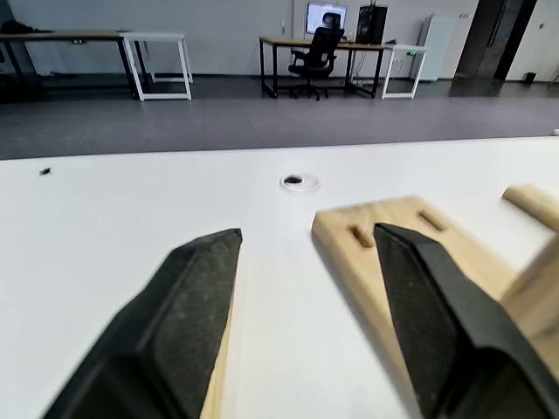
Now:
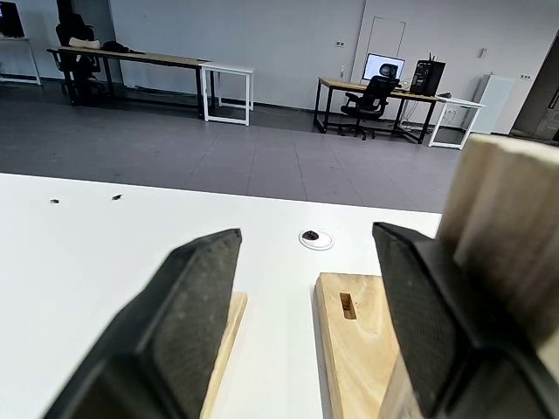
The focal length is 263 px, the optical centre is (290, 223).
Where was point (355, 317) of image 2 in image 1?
[369, 244]
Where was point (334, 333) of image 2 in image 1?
[355, 267]
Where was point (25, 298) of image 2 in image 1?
out of view
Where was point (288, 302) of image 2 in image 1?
[288, 249]
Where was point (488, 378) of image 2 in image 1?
on the gripper
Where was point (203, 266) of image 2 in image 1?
on the gripper
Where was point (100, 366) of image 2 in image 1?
on the gripper
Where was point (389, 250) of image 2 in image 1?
on the gripper
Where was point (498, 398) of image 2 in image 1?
on the gripper
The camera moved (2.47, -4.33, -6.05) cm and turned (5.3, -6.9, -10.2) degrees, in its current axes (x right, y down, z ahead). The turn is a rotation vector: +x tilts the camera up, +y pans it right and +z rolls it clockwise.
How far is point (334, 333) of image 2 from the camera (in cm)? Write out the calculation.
In image 1: (355, 267)
Lens distortion: small
With the camera's turn undone = (355, 267) rotated by (-5.3, 6.9, 10.2) degrees = (380, 309)
Parallax in x = 380 - 334 = 46 px
Pixels from centre = 380 - 290 = 90 px
Depth = (focal length * move right - pixels from centre * move ahead) / parallax = (263 * 2.47 - 90 * (-6.05)) / 46 = (649.61 - (-544.5)) / 46 = 1194.11 / 46 = 26.0 cm
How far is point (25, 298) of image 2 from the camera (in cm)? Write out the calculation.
In image 1: out of view, so can't triangulate
Depth by eye: about 27.8 cm
